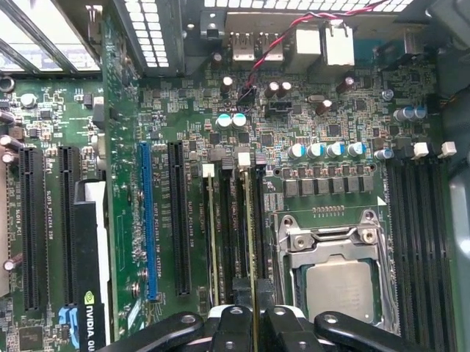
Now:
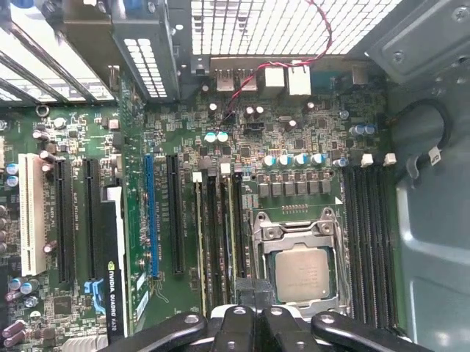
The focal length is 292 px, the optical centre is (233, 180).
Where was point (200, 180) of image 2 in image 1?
[212, 174]
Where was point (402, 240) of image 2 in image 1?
[458, 250]
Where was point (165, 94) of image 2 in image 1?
[166, 63]
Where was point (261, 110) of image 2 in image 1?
[288, 86]
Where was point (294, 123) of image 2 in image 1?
[329, 103]
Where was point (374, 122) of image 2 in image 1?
[422, 104]
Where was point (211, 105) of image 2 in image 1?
[226, 79]
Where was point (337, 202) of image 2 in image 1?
[380, 202]
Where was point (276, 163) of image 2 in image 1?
[306, 153]
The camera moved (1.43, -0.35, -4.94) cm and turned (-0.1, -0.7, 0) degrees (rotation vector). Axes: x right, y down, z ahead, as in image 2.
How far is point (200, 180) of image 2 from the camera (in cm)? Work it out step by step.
In image 1: (212, 174)
Lens distortion: small
Without the rotation = (212, 174) rotated by (0.1, 0.7, 0) degrees = (216, 173)
Disparity in x = 216 - 200 = 16 px
Pixels from centre = 216 - 233 = -17 px
Depth = (focal length * move right - pixels from centre * move ahead) / disparity = (292 * 1.43 - (-17) * (-4.94)) / 16 = (417.56 - 83.98) / 16 = 333.58 / 16 = 20.8 cm
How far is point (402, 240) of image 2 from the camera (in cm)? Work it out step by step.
In image 1: (458, 250)
Lens distortion: small
Without the rotation = (458, 250) rotated by (0.1, 0.7, 0) degrees = (464, 250)
Disparity in x = 464 - 402 = 62 px
Pixels from centre = 464 - 233 = 231 px
Depth = (focal length * move right - pixels from centre * move ahead) / disparity = (292 * 1.43 - 231 * (-4.94)) / 62 = (417.56 - (-1141.14)) / 62 = 1558.7 / 62 = 25.1 cm
